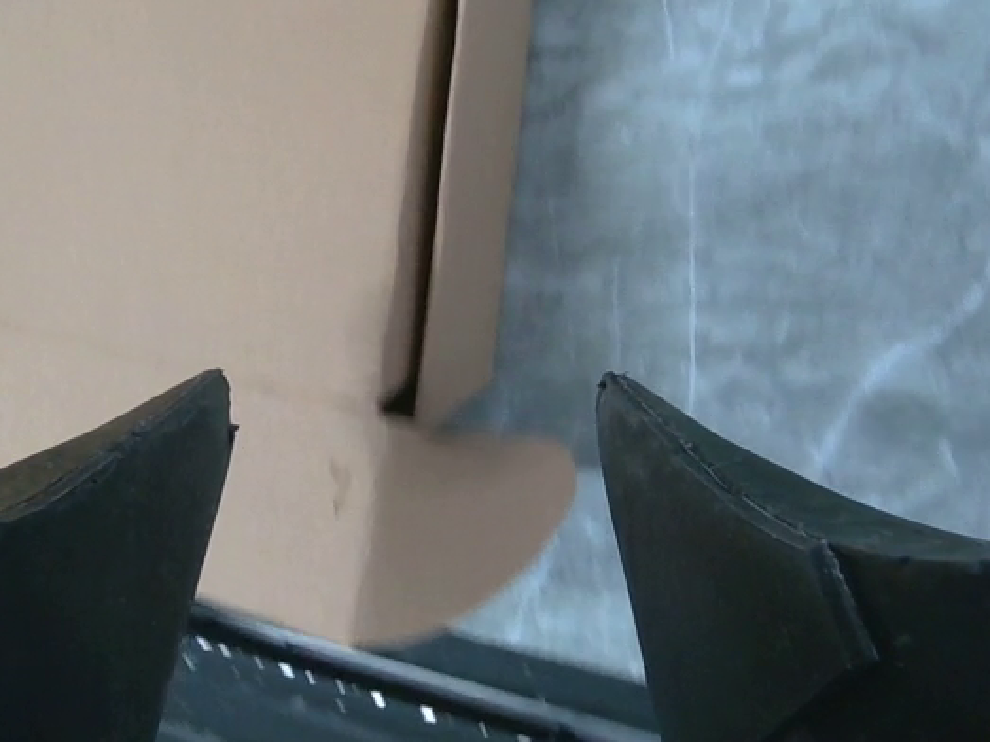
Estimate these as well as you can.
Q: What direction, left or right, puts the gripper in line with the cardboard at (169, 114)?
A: left
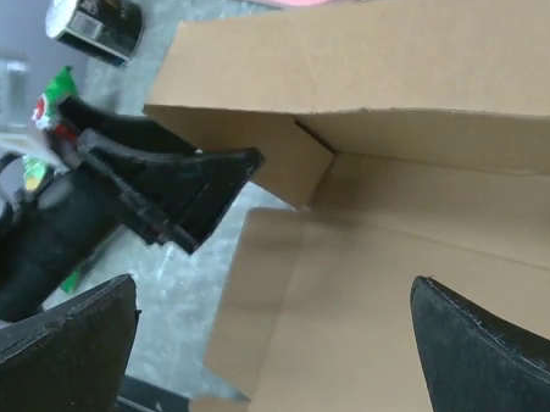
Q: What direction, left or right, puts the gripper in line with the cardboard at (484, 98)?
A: right
